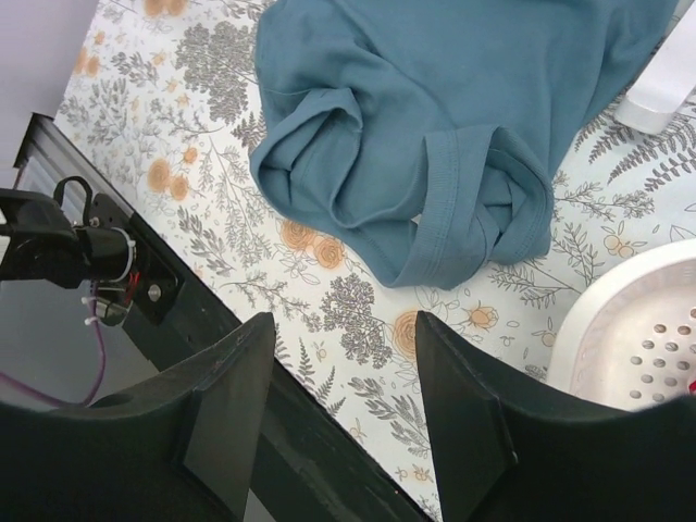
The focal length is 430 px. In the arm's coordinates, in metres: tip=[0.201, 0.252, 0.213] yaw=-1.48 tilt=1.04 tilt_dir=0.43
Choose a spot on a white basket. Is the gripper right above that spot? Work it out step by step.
White basket: pixel (624, 348)
Spot straight below the gripper: (476, 308)
Offset right in the image ≈ 0.093 m
Offset up in the image ≈ -0.025 m
Image right, in the arm's axes = (cos(yaw), sin(yaw)) = (cos(-1.48), sin(-1.48)) = (0.091, -0.996)
Image up, in the arm's axes = (-sin(yaw), cos(yaw)) = (0.996, 0.091)
Move = offset right × image right + offset up × image up = 0.093 × (0.091, -0.996) + (-0.025) × (0.996, 0.091) = (-0.016, -0.095) m
New position = tip + move = (0.201, 0.252) + (-0.016, -0.095) = (0.185, 0.157) m
Length of the move = √((-0.016)² + (-0.095)²) = 0.096 m
Lined up (within 0.02 m)? 0.096 ≥ 0.02, so no
